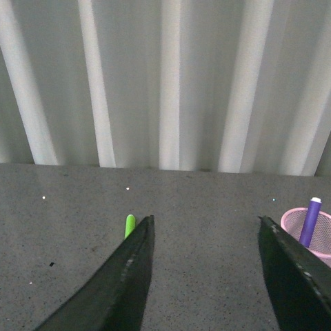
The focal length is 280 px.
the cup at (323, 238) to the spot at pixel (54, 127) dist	22.5 inches
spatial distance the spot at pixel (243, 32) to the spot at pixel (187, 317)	19.0 inches
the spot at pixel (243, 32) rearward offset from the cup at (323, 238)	4.6 inches
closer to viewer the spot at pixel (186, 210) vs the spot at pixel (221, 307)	the spot at pixel (221, 307)
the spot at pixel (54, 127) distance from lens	24.8 inches
